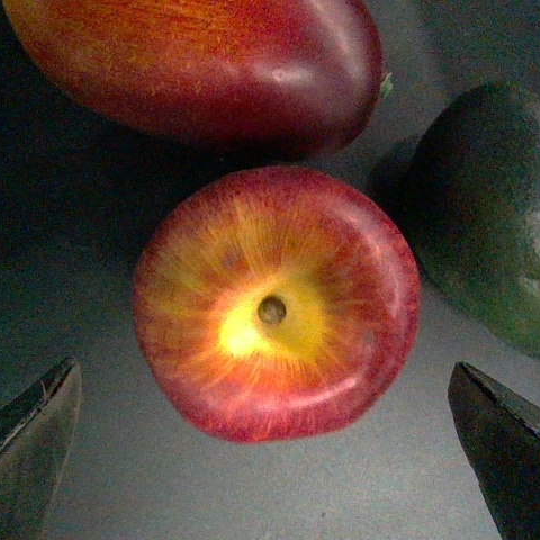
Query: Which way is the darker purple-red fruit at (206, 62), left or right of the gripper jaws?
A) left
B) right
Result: A
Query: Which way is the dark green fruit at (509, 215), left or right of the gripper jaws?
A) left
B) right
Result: B
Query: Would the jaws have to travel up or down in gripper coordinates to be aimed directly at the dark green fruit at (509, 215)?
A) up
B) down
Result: A
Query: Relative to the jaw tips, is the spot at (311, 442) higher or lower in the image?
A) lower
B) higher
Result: A
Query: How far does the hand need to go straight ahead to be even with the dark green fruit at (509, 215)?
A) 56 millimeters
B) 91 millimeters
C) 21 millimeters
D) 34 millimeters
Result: D
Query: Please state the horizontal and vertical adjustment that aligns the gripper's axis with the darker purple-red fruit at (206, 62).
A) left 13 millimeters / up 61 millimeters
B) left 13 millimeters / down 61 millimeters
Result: A
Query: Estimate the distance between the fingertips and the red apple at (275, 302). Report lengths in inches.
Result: 0.7 inches
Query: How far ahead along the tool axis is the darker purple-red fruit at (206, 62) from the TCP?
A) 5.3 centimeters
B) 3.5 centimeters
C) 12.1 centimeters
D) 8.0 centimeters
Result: B
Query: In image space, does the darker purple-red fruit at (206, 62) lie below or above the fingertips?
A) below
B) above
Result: B
